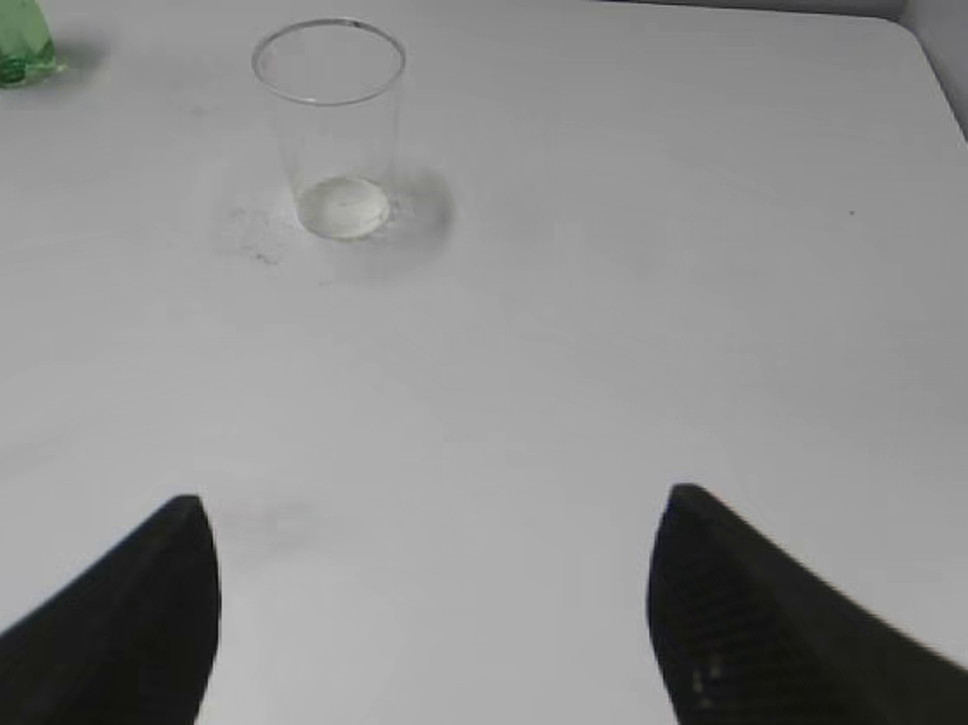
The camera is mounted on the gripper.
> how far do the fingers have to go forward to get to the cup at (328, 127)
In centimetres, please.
32.7cm
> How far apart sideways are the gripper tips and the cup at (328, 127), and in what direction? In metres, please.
0.047m left
